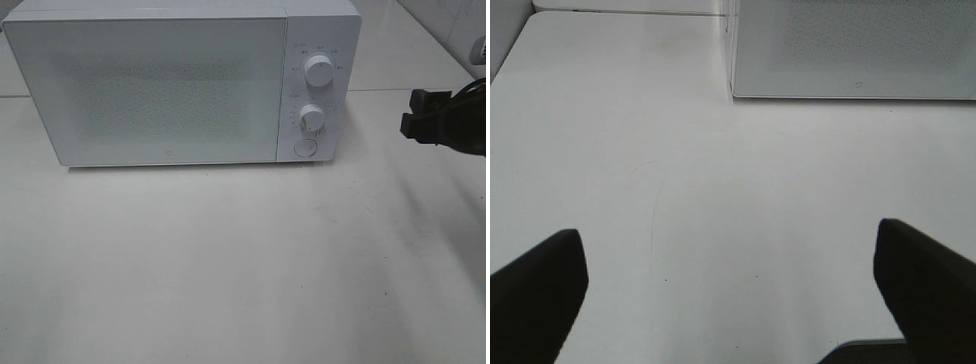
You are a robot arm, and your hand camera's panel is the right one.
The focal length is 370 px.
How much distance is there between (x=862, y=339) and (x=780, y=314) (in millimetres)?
73

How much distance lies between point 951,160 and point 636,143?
40.3 centimetres

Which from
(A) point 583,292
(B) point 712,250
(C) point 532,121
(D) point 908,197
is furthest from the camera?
(C) point 532,121

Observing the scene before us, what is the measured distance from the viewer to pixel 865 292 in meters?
0.362

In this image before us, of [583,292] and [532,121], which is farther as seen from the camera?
[532,121]

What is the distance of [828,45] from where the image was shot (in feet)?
1.584

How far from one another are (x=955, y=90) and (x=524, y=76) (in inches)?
25.27

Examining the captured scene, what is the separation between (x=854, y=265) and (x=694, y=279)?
0.161 meters

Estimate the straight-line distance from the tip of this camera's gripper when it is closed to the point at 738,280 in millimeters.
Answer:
259

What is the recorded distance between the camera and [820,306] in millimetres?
353

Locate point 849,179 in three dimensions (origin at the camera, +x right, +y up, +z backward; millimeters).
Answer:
(143, -17, -454)

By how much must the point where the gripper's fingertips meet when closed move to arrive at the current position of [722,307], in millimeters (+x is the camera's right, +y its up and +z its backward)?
(-8, -100, -229)

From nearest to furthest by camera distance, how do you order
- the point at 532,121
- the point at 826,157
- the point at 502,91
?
the point at 826,157 < the point at 532,121 < the point at 502,91

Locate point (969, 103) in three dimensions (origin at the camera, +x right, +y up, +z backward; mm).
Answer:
(347, 89, -552)

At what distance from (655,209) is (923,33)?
0.395 meters

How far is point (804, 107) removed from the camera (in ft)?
1.770

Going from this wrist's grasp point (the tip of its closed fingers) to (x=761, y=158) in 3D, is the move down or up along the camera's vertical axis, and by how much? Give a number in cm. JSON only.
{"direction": "up", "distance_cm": 4.1}

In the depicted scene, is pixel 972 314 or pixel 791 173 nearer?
pixel 972 314

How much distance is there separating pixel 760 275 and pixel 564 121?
339mm

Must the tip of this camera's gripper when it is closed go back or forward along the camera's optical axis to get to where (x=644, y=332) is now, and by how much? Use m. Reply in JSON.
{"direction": "forward", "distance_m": 0.213}

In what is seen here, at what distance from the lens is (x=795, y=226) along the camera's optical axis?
16.13 inches

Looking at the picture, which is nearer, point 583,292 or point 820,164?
point 583,292

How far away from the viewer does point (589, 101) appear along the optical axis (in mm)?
543

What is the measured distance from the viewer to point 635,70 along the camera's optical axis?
0.594 m

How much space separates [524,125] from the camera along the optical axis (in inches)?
19.90

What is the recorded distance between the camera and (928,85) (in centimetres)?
53.9

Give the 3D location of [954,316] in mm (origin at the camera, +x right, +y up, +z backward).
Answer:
(50, -34, -84)
